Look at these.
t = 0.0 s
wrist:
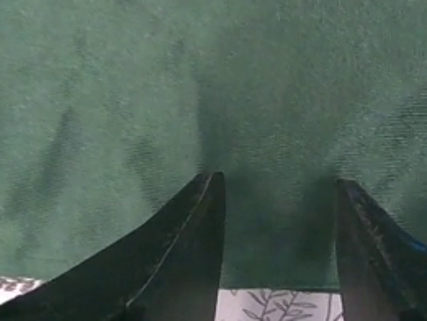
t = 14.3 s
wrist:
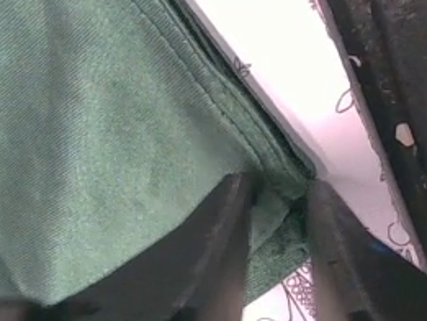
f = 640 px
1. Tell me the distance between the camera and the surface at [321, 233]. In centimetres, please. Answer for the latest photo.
11.2
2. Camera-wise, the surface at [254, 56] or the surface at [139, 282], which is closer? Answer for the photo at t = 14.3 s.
surface at [139, 282]
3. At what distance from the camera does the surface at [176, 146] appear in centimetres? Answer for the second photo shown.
15.7
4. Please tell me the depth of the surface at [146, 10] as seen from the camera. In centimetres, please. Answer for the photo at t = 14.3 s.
14.5
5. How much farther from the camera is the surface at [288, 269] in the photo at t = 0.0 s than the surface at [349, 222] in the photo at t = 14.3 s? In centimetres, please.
5.8
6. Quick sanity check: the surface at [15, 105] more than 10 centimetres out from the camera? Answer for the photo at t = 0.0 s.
Yes
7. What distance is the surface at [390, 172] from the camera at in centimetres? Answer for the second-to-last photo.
15.7
